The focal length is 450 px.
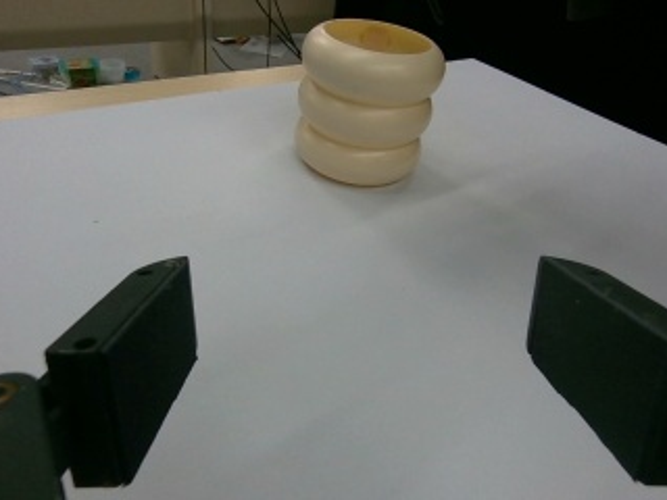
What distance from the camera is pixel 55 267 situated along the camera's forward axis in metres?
0.25

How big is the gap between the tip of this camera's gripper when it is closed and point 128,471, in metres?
0.07

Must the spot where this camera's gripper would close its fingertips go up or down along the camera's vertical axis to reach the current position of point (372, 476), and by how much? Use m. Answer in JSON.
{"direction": "down", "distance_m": 0.086}

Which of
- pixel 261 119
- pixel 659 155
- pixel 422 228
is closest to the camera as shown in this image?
pixel 422 228

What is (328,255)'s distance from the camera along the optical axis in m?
0.29

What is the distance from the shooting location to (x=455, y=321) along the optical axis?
0.26 meters

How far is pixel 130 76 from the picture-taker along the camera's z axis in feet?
6.99

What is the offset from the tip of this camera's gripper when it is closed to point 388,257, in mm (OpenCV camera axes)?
(28, -3, 183)

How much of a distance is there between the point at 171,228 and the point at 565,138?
423mm

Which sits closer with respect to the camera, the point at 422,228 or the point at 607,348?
the point at 607,348

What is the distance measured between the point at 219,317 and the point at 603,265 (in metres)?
0.27

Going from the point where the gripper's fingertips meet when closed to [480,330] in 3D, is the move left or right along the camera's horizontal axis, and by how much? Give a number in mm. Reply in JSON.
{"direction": "right", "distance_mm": 76}

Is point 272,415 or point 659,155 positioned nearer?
point 272,415

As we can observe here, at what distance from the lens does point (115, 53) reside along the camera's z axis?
216.4 cm

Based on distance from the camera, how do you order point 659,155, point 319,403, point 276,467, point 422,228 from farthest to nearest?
point 659,155, point 422,228, point 319,403, point 276,467

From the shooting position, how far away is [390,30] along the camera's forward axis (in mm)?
354

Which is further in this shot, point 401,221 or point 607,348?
point 401,221

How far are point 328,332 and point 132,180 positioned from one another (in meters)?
0.19

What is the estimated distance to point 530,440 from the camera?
21.0 cm

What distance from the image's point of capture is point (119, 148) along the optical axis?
13.78 inches

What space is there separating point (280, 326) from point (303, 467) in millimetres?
75

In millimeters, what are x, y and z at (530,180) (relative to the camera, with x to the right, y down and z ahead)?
(176, -63, 407)

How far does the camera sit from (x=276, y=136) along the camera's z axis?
40.0 centimetres

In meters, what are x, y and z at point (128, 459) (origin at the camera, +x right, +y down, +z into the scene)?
(-0.031, 0.032, 0.068)

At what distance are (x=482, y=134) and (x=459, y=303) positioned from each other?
259 mm

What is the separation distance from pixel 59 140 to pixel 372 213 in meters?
0.25

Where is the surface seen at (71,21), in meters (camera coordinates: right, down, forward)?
(-0.828, -0.723, 1.410)
